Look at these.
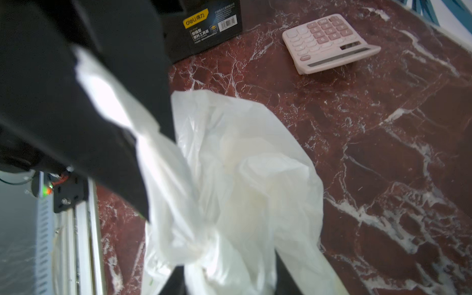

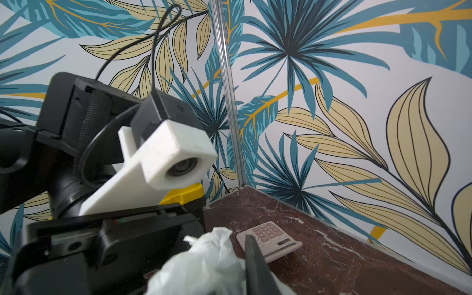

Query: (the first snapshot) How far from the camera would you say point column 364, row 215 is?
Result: 0.25 m
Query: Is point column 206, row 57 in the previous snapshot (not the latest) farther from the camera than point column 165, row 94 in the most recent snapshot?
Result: yes
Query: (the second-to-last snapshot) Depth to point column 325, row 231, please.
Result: 0.25 m
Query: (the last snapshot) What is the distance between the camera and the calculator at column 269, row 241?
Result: 0.43 m
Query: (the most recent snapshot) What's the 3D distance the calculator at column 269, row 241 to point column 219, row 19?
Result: 0.76 m
